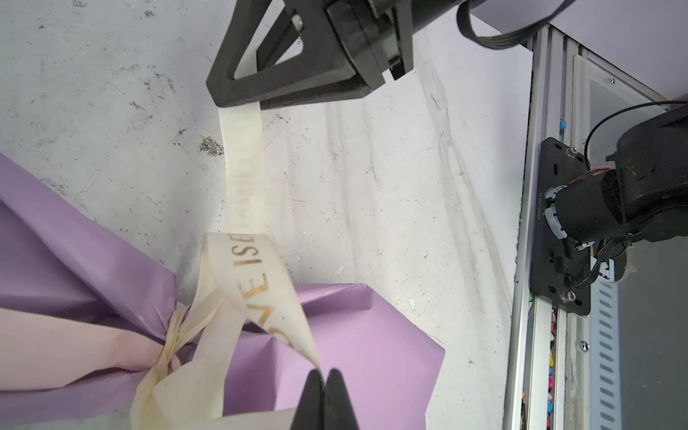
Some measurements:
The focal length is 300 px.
Depth estimate for point 373,284, please. (in centimetres)
approximately 27.1 cm
distance camera point 622,415
(in centimetres)
approximately 32.0 cm
Tell me the distance from the viewpoint to point 518,404. (in centimetres)
approximately 28.7 cm
What's the distance from my viewpoint to point 439,396? (in centimetres)
approximately 26.1 cm
how far behind point 60,269, depth-wise, is point 101,46? (in centimetres)
approximately 10.9 cm
Please tell me the depth of point 139,151 as seen from the camera. (in centimetres)
approximately 23.8 cm
If you measured straight from point 60,269 to point 518,404 with a ruler, what would you get? (in centimetres)
approximately 36.5 cm
